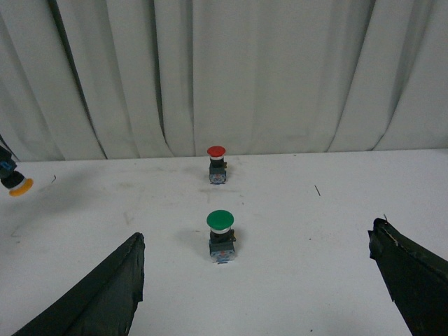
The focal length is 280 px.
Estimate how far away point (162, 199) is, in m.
0.562
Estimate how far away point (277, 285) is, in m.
0.384
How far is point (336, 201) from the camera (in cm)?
53.9
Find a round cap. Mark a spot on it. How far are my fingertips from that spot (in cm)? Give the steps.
Where the fingertips would meet: pixel (246, 234), depth ≈ 10.0 cm
Round cap: pixel (217, 150), depth ≈ 57.4 cm
Forward = object depth - fingertip depth = 57.4 - 10.0 = 47.4 cm
Right of the fingertips ≈ -2.2 cm
Down from the fingertips ≈ -6.5 cm
Total distance = sqrt(forward^2 + right^2 + down^2) = sqrt(47.4^2 + (-2.2)^2 + (-6.5)^2) = 47.9 cm
